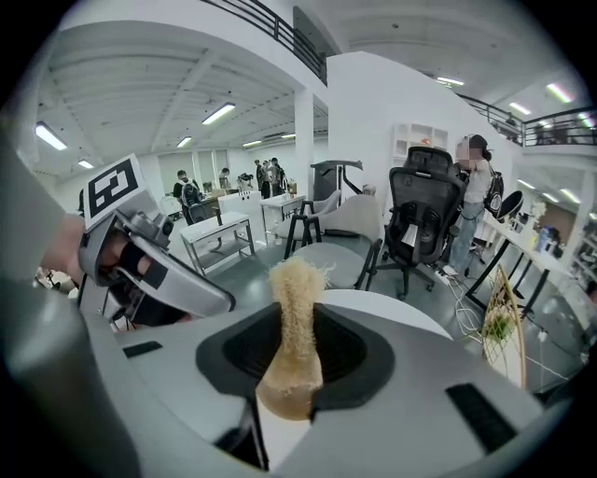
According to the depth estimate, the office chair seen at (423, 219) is 0.79 m from the camera.
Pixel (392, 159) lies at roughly 2.09 m from the camera.
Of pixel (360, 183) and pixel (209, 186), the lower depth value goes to pixel (360, 183).
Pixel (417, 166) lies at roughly 0.67 m from the camera.
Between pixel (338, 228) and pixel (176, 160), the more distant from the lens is pixel (176, 160).
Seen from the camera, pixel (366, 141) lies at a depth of 2.25 m.
